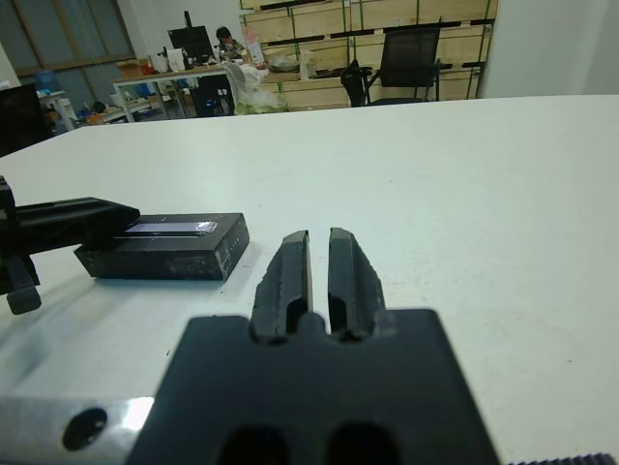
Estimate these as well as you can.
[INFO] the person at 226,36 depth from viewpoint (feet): 11
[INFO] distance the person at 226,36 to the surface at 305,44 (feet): 5
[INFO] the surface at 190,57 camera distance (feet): 11
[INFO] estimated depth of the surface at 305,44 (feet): 8
